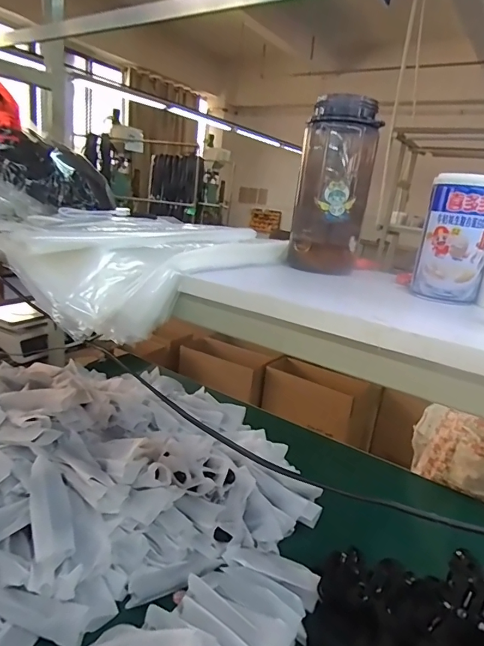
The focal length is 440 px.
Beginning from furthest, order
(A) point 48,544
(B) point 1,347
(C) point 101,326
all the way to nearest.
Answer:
(B) point 1,347
(A) point 48,544
(C) point 101,326

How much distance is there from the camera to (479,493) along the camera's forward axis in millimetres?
920

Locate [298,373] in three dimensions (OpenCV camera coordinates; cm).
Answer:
(30.6, 27.3, 237.9)

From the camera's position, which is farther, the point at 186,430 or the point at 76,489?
the point at 186,430

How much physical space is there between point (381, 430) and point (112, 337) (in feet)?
7.500

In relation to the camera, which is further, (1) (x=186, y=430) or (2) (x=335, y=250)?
(1) (x=186, y=430)

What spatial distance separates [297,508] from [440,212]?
58.0 cm

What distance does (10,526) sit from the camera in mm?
619

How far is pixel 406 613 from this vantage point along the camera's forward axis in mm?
584

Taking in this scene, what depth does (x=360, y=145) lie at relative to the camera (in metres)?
0.516

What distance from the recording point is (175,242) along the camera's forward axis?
550 mm

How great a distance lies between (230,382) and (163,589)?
1932 mm

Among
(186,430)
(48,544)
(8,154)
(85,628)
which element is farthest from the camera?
(186,430)

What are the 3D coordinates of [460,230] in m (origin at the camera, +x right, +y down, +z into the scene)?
(0.212, -0.089, 0.430)

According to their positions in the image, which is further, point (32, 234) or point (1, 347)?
point (1, 347)

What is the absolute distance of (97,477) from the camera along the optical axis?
2.176 ft

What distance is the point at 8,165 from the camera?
69.6cm

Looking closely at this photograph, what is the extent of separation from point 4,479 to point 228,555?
1.203 feet

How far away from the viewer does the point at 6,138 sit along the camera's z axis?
0.763 m

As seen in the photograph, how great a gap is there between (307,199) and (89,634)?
618 millimetres

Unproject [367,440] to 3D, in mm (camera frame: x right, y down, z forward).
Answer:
(662, 619, 2307)

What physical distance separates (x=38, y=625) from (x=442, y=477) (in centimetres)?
81.6

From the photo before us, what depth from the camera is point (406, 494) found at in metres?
1.088
